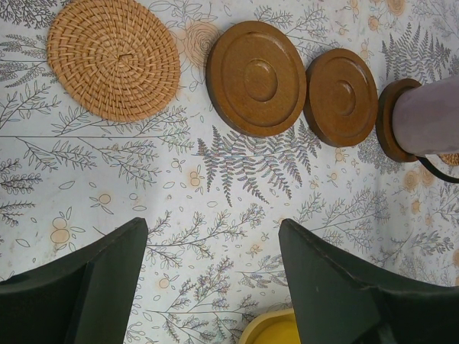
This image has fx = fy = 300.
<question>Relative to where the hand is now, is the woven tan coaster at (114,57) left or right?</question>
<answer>left</answer>
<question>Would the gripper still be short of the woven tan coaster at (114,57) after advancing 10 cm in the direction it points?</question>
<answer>Yes</answer>
